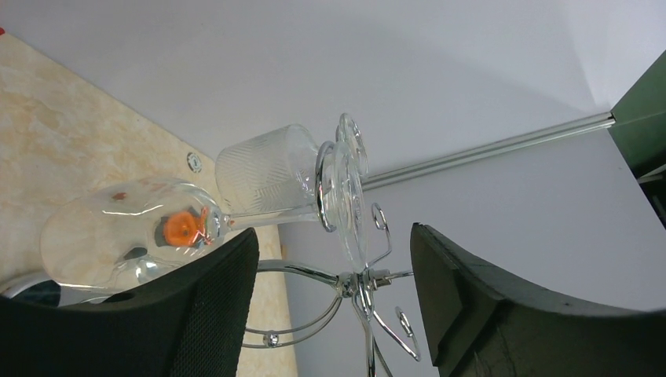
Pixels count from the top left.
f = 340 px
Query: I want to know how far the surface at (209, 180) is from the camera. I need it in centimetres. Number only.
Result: 68.4
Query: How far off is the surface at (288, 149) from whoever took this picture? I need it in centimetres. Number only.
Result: 27.1
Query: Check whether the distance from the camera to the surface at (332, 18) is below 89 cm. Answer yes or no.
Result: yes
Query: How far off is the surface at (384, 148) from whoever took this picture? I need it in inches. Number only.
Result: 33.0
